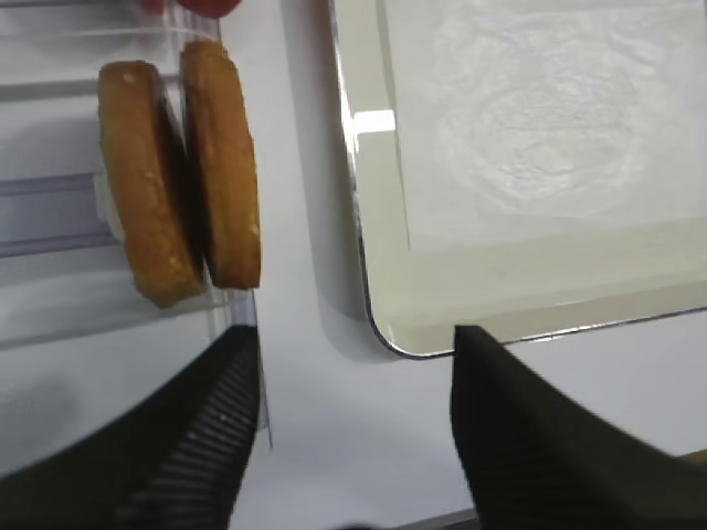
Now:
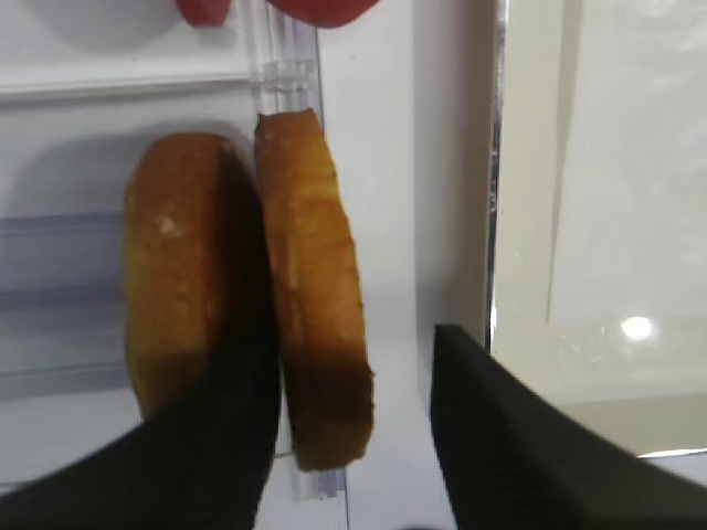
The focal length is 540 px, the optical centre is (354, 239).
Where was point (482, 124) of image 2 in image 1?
[342, 104]
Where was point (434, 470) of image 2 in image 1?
[345, 399]
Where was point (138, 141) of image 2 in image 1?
[94, 121]
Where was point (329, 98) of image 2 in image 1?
hidden
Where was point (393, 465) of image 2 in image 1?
[310, 396]
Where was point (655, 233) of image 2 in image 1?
[474, 178]
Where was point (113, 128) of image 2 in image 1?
[75, 111]
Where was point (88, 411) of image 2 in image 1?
[38, 358]
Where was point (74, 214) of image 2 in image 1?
[40, 178]
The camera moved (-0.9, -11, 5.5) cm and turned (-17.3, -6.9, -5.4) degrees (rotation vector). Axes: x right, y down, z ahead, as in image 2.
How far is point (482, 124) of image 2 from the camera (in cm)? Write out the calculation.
Same point in image 1: (342, 104)
Lens distortion: small
Without the rotation = (342, 104) rotated by (17.3, 6.9, 5.4) degrees = (434, -89)
Parallax in y = -89 - 124 = -213 px
Pixels from centre = -89 - 239 = -328 px
Depth = (focal length * move down - pixels from centre * move ahead) / parallax = (540 * (-11) - (-328) * 5.5) / (-213) = (-5940 - (-1804)) / (-213) = -4136 / (-213) = 19.4 cm
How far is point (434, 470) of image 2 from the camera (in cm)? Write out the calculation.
Same point in image 1: (345, 399)
Lens distortion: small
Without the rotation = (345, 399) rotated by (17.3, 6.9, 5.4) degrees = (403, 233)
Parallax in y = 233 - 470 = -237 px
Pixels from centre = 233 - 239 = -6 px
Depth = (focal length * move down - pixels from centre * move ahead) / parallax = (540 * (-11) - (-6) * 5.5) / (-237) = (-5940 - (-33)) / (-237) = -5907 / (-237) = 24.9 cm
